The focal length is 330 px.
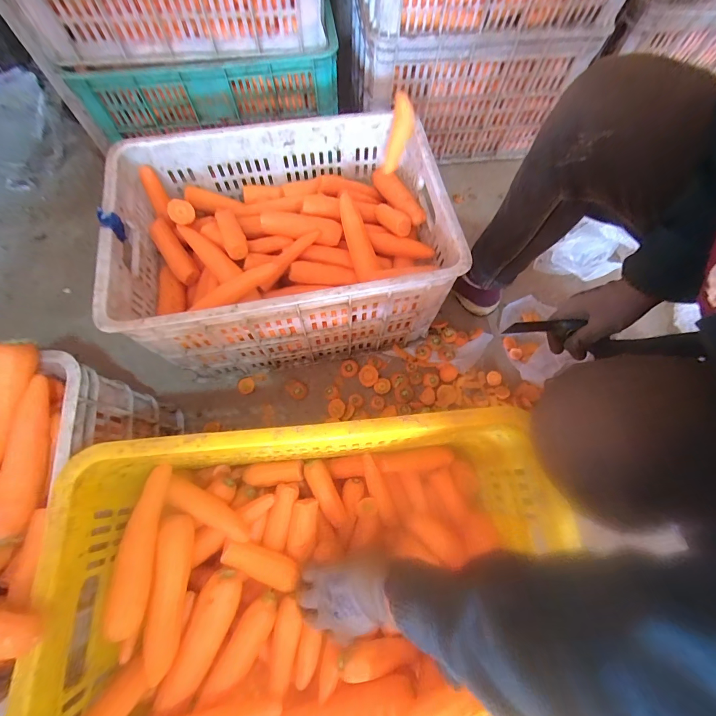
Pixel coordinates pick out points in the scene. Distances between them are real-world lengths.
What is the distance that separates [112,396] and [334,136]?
0.572 metres

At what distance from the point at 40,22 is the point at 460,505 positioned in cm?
116.8

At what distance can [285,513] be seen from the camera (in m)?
0.482

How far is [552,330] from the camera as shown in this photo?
45.1 centimetres

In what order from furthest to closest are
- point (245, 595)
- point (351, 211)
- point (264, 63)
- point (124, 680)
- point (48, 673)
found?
1. point (264, 63)
2. point (351, 211)
3. point (245, 595)
4. point (124, 680)
5. point (48, 673)

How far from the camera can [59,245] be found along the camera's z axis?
87.1cm

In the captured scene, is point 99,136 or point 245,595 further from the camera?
point 99,136

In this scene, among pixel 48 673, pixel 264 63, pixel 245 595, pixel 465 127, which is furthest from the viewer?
pixel 465 127

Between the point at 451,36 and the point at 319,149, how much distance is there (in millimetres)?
361

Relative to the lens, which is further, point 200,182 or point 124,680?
point 200,182

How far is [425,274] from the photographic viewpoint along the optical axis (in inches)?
18.56

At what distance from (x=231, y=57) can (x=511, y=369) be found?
33.92 inches

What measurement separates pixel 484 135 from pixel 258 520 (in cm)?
102.8

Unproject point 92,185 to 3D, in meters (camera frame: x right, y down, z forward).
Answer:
(-0.798, -0.517, 0.997)

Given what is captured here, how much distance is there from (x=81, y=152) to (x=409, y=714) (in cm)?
155.9

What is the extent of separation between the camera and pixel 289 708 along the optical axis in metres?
0.400

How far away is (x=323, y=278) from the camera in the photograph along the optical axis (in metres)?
0.570

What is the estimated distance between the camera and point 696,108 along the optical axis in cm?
32.7

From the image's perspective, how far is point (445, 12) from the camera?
0.631 m

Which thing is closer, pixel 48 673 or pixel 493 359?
pixel 48 673

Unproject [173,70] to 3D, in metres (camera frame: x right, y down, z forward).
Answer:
(-0.382, -0.596, 0.689)

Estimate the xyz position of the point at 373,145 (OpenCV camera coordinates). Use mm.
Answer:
(29, -407, 636)

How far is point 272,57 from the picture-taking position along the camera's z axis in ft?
2.111
